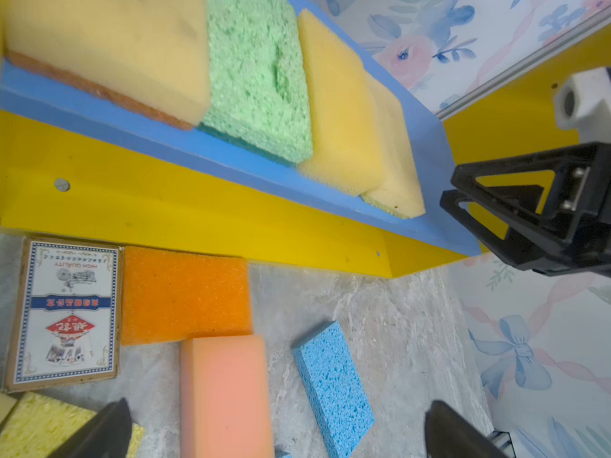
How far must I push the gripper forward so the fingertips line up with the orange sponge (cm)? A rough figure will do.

15

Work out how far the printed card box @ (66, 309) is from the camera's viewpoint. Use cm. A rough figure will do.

20

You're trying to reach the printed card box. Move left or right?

left

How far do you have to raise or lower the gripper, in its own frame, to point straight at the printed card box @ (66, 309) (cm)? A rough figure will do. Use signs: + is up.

-4

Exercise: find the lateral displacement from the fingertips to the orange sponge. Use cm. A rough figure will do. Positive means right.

-7

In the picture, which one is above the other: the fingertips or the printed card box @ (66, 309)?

the printed card box @ (66, 309)

